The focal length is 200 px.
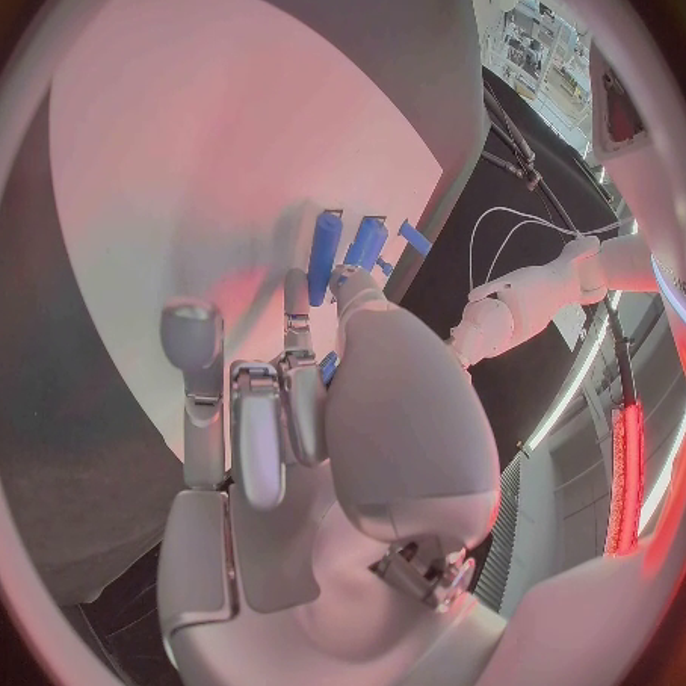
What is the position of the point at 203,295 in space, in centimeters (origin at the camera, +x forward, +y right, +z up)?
(8.3, -6.7, 1.8)

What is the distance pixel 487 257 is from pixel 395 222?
1.922ft

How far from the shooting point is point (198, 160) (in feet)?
0.16

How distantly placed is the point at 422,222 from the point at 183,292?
372mm

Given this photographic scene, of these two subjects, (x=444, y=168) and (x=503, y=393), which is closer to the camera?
(x=444, y=168)

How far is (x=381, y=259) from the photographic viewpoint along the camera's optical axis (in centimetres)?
23.7

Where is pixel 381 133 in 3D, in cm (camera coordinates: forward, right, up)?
(10.9, 2.7, 11.4)

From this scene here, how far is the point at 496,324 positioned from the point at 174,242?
41.8 cm

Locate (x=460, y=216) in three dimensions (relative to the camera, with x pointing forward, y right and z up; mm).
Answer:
(590, 411, 348)

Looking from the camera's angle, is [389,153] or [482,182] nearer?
[389,153]

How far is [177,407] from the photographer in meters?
0.11

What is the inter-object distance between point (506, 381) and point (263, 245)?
1.20 metres

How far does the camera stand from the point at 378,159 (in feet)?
0.41

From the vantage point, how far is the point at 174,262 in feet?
0.20

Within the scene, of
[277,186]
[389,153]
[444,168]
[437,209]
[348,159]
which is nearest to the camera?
[277,186]

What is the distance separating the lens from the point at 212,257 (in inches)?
2.97

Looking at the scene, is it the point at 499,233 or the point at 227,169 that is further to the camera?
the point at 499,233

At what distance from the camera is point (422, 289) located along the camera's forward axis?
75.7 centimetres

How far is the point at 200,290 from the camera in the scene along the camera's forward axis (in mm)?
80

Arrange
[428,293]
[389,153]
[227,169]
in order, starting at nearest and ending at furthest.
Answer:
[227,169] → [389,153] → [428,293]

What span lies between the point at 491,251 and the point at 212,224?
0.79 m

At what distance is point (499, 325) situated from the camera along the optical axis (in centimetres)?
30.2

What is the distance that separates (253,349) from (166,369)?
6.8 cm
